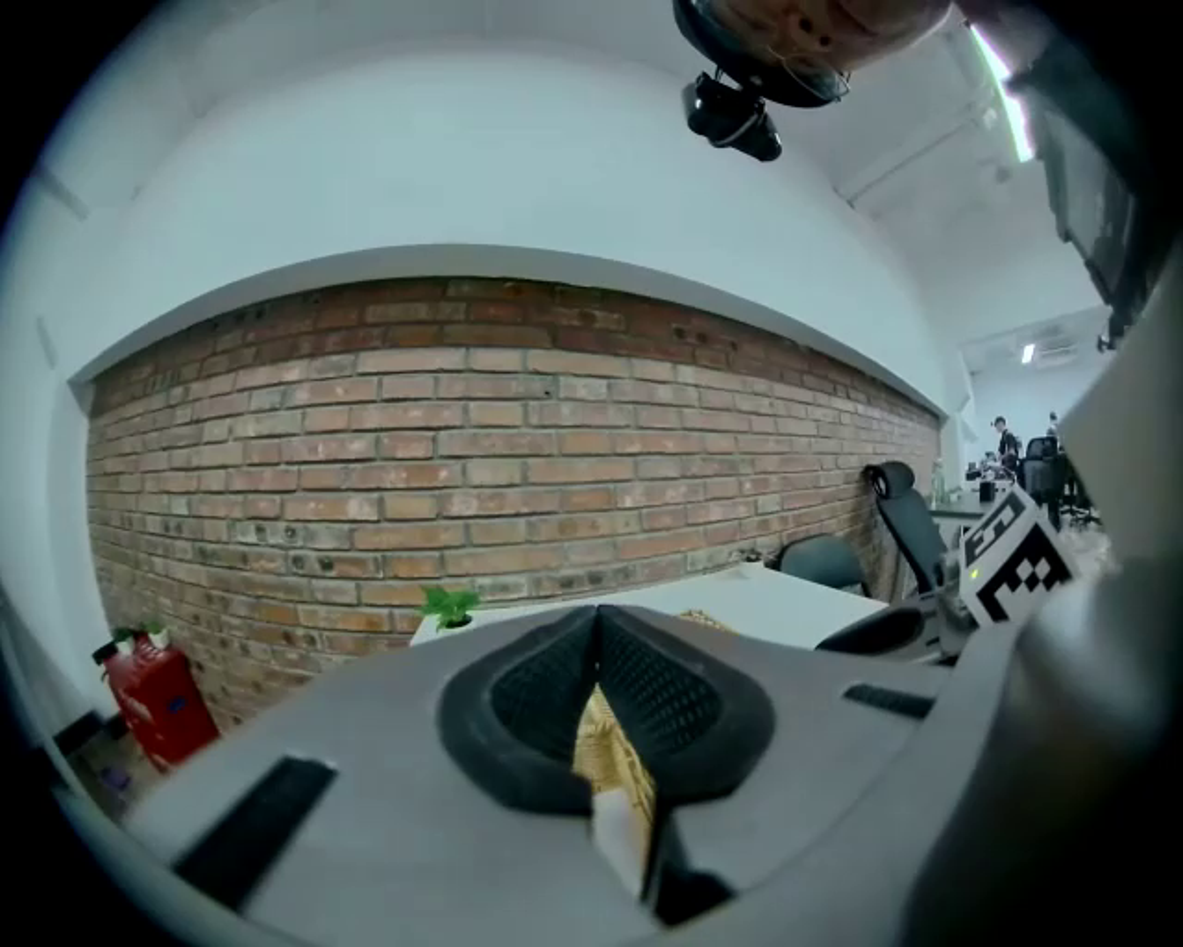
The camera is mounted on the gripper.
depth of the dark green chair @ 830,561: 686 mm.
